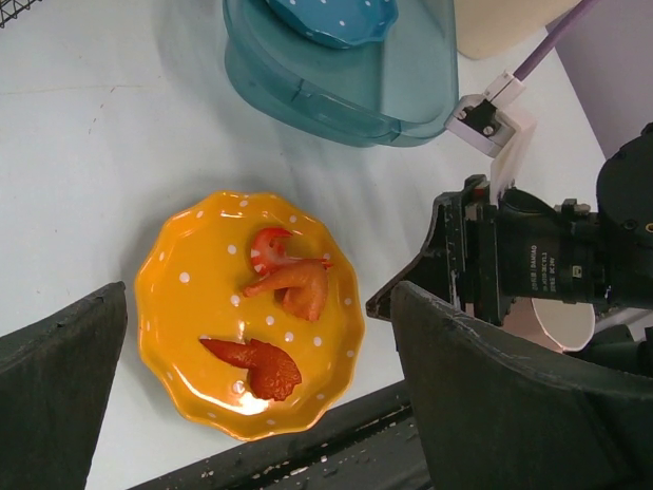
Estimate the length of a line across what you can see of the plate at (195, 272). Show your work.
Physical size ~ 19.2 cm
Edges: (241, 194), (259, 438)
Size in the image = sqrt((259 - 241)**2 + (438 - 194)**2) = 245 px
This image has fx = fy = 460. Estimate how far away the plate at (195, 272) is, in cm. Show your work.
Depth = focal length * physical size / size in the image = 460 * 19.2 / 245 = 36.0 cm
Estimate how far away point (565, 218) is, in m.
0.272
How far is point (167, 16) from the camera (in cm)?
43.5
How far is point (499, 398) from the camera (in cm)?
8.1
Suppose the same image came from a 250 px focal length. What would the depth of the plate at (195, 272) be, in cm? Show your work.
Depth = focal length * physical size / size in the image = 250 * 19.2 / 245 = 19.6 cm
